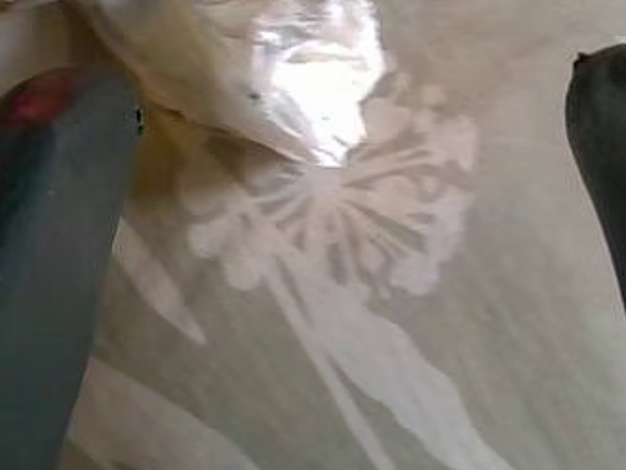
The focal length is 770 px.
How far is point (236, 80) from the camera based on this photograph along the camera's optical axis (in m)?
0.130

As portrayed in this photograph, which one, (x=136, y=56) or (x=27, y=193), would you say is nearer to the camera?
(x=27, y=193)

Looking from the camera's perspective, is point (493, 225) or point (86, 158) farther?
point (493, 225)

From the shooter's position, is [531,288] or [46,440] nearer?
[46,440]

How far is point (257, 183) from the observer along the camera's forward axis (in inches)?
5.41

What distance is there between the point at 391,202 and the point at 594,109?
5.4cm

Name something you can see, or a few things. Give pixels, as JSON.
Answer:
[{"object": "small crumpled clear wrapper", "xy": [269, 42]}]

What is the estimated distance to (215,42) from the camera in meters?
0.127

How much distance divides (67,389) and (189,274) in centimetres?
6.0

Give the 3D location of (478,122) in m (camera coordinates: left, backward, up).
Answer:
(-0.031, -0.143, 0.021)

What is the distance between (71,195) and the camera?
7.6 cm

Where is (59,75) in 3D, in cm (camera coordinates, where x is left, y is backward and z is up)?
(3.1, -9.3, 2.0)

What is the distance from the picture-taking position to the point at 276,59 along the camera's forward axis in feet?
0.427

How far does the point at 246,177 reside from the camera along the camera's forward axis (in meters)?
0.137

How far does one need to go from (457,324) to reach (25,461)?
0.307ft

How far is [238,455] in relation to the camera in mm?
156

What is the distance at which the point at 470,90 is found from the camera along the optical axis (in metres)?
0.141
